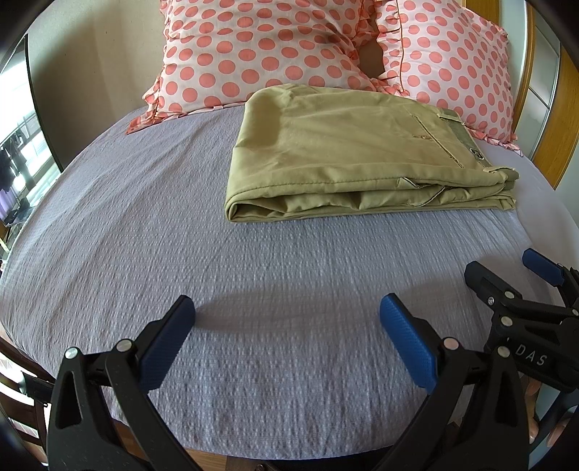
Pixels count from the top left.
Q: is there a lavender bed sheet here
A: Yes.
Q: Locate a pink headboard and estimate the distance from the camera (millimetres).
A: No pink headboard in this image.
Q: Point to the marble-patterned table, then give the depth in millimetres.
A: Marble-patterned table not visible.
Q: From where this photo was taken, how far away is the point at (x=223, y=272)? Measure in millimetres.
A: 126
